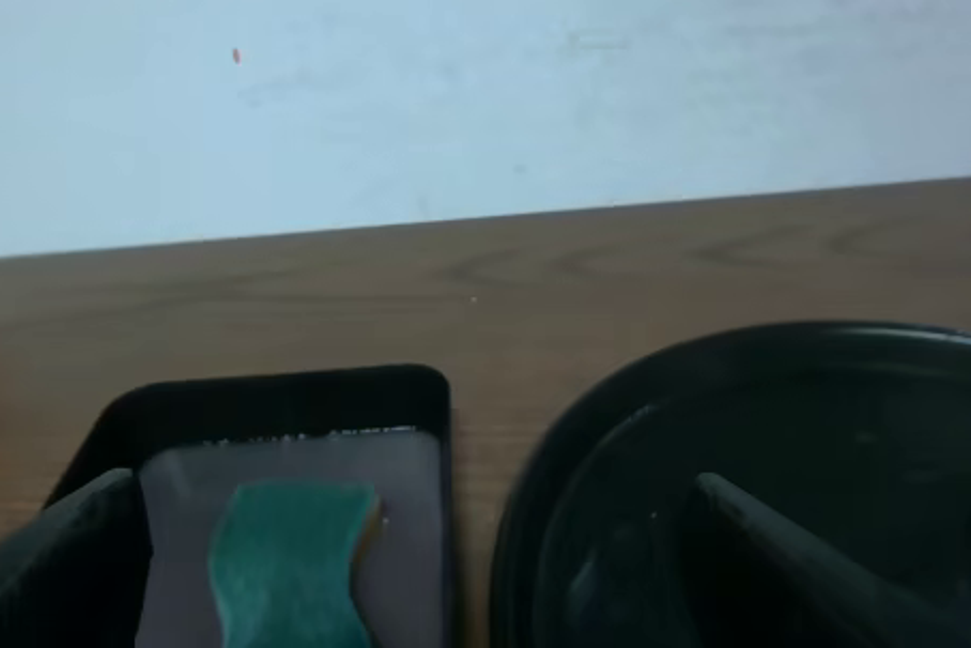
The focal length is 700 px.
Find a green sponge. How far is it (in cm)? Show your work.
Pixel: (291, 529)
Endpoints: (208, 564), (351, 564)
Apparent span = 351 - 208 = 143 px
True span ≈ 6.0 cm
Depth = focal length · true span / apparent span = 700 · 6.0 / 143 = 29.4 cm
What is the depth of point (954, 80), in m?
0.555
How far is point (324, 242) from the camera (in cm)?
62.8
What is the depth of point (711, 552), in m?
0.086
